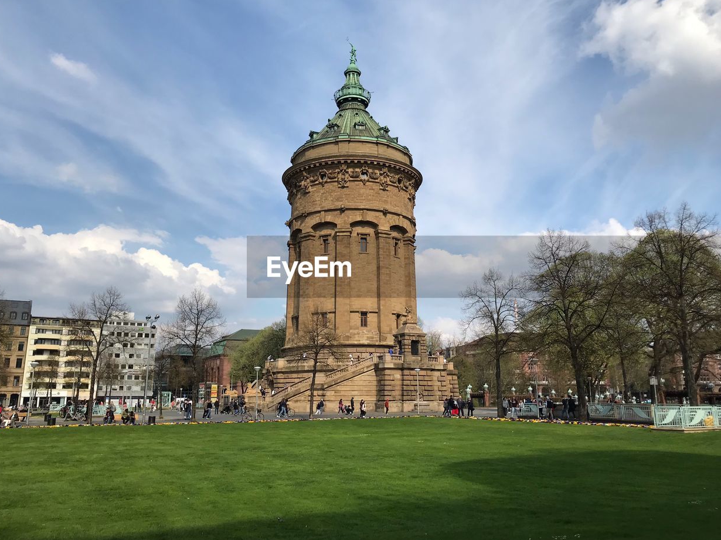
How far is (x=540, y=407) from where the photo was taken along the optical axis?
42721 mm

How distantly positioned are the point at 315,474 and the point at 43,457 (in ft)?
31.5

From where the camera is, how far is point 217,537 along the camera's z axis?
334 inches

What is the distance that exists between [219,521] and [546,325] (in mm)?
42883

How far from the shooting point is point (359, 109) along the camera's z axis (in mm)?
67878

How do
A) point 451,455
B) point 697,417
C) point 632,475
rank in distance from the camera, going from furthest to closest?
point 697,417
point 451,455
point 632,475

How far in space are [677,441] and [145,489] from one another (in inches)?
758

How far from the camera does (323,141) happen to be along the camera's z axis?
61497 mm

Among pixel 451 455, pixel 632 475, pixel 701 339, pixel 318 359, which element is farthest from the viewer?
pixel 318 359

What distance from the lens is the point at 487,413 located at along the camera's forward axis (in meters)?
53.3

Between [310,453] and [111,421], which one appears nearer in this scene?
[310,453]

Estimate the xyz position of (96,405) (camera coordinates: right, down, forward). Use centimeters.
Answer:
(-2719, 1396, 5828)

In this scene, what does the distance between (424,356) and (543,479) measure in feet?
123

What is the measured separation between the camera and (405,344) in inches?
2017

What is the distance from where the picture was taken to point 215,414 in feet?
169

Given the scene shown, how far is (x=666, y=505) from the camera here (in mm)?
10282

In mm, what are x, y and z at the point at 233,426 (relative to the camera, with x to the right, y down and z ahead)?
(-7187, 8838, 32073)

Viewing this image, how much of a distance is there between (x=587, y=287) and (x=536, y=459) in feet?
86.4

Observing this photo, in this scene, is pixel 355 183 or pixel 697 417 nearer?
pixel 697 417

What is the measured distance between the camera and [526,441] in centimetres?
2196

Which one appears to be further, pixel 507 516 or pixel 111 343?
pixel 111 343

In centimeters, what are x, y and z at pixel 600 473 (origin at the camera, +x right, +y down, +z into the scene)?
(596, 505, 1409)

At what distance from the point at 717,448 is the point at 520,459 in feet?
25.1
